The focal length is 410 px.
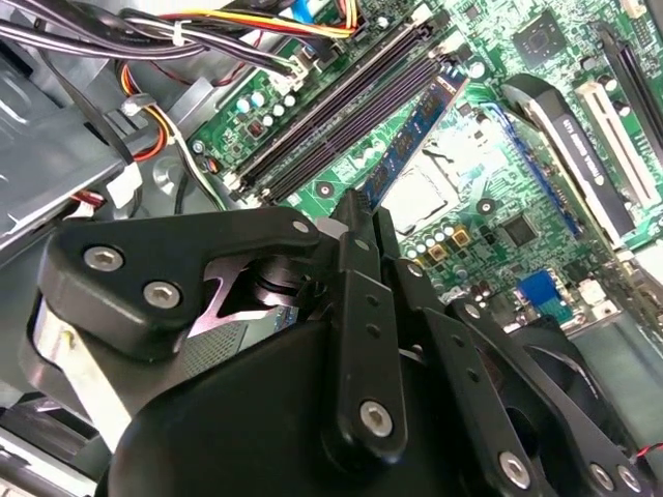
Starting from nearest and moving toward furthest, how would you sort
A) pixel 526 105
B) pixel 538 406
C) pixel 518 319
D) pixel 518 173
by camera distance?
pixel 538 406 → pixel 526 105 → pixel 518 173 → pixel 518 319

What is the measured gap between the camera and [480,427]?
0.073 meters

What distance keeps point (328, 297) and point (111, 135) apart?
0.156 meters

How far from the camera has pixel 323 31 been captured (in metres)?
0.189

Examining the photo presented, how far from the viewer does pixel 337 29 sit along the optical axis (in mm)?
192

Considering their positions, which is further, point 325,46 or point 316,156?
point 316,156

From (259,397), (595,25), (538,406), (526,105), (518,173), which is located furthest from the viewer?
(518,173)

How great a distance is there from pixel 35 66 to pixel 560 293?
369mm

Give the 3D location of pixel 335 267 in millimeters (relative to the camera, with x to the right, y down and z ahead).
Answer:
(1, 6, 111)

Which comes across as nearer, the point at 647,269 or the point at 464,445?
the point at 464,445

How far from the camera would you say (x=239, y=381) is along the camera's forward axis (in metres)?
0.068

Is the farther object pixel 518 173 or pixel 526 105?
pixel 518 173

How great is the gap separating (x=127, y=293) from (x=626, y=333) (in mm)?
277

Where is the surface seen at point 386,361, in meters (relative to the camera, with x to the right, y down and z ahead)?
(0.011, 0.022, 0.078)

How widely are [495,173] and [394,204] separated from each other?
0.217 ft

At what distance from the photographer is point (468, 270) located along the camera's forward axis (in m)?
0.296

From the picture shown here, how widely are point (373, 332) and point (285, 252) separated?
35 millimetres

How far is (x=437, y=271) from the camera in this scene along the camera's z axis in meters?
0.298

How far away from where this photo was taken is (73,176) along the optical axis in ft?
0.563

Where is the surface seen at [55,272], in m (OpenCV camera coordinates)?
(-0.047, 0.005, 0.069)

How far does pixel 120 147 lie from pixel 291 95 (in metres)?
0.095

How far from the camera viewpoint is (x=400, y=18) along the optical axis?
0.217m

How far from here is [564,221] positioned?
268 millimetres
